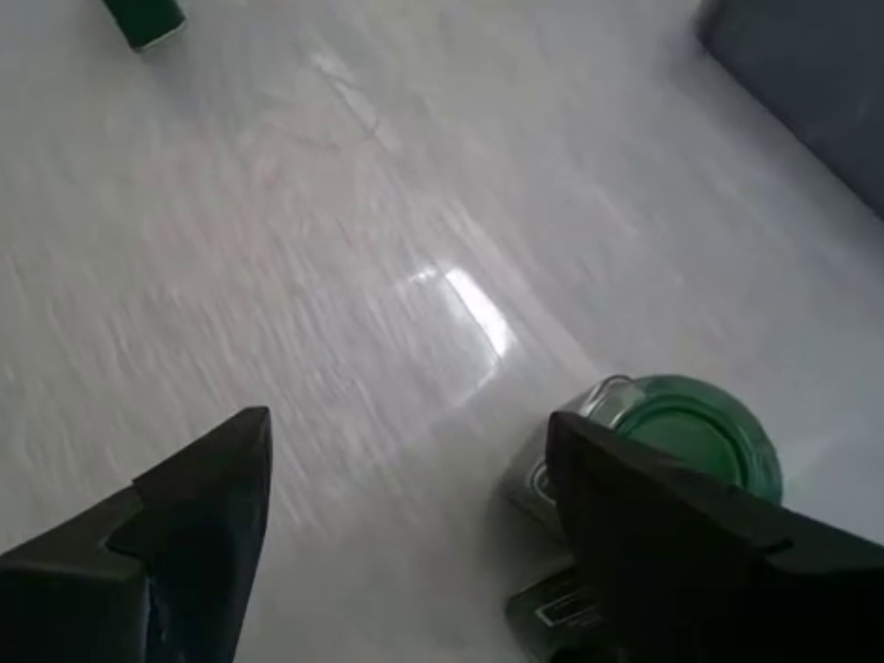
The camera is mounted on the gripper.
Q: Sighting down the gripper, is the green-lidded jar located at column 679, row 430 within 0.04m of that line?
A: No.
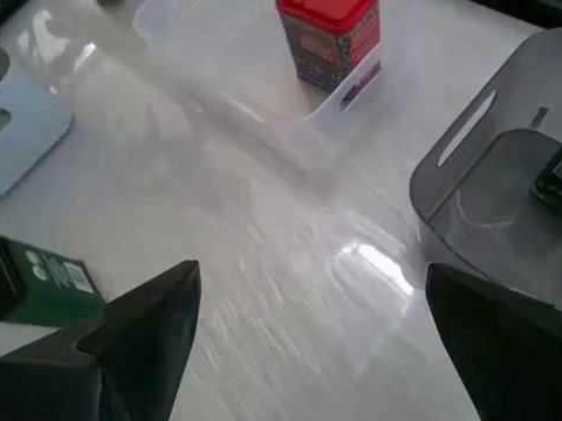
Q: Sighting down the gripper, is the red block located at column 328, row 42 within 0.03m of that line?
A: No.
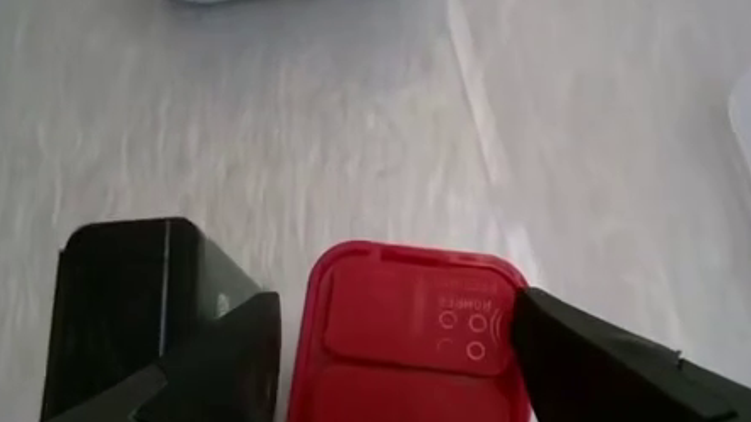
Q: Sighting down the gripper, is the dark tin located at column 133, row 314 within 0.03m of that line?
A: No.
